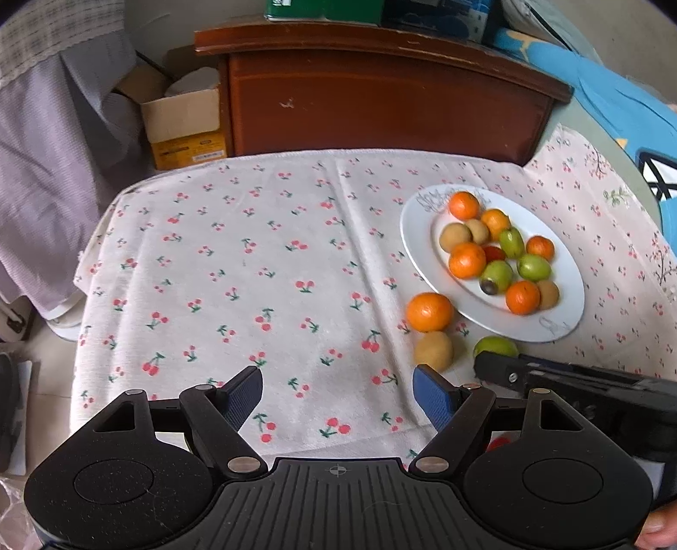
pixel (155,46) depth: 19.1 inches
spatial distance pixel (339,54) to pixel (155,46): 20.9 inches
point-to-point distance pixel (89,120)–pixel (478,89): 20.4 inches
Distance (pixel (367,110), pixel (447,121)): 4.3 inches
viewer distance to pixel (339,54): 11.0 inches
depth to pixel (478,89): 12.9 inches
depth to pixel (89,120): 11.9 inches
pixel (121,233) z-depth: 10.4 inches
